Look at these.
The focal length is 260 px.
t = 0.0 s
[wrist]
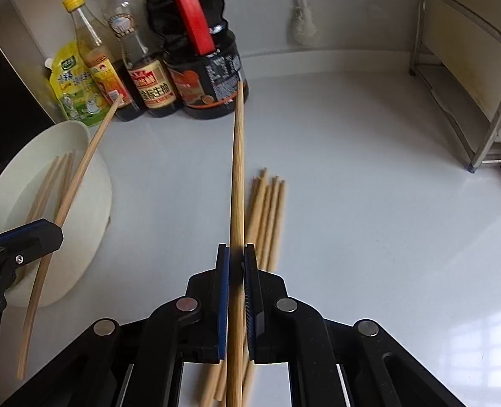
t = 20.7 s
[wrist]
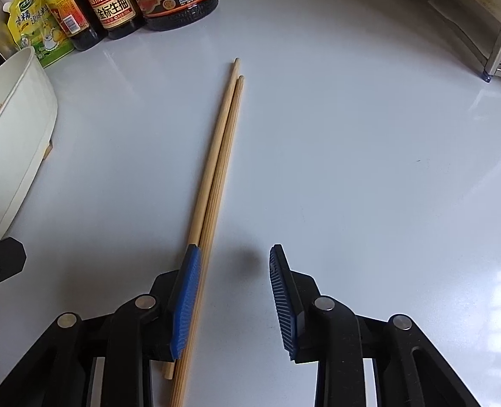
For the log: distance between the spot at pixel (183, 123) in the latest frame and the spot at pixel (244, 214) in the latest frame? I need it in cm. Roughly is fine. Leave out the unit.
9
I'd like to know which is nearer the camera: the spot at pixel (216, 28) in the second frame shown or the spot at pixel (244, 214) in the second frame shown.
spot at pixel (244, 214) in the second frame shown
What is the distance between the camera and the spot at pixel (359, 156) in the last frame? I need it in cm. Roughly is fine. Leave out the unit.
15
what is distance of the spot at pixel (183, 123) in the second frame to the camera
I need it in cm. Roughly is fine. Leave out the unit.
18
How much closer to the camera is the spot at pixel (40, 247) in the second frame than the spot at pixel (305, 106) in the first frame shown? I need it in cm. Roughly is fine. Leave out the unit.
18
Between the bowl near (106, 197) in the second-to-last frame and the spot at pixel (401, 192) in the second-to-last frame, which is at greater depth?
bowl near (106, 197) in the second-to-last frame
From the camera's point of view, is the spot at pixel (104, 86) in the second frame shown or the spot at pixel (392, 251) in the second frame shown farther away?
spot at pixel (104, 86) in the second frame shown
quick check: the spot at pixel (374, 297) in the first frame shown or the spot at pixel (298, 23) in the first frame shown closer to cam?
spot at pixel (374, 297) in the first frame shown
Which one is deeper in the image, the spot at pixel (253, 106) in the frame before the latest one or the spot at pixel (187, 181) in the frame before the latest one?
spot at pixel (253, 106) in the frame before the latest one
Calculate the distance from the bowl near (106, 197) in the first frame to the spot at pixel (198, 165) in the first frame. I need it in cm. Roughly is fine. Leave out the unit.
12
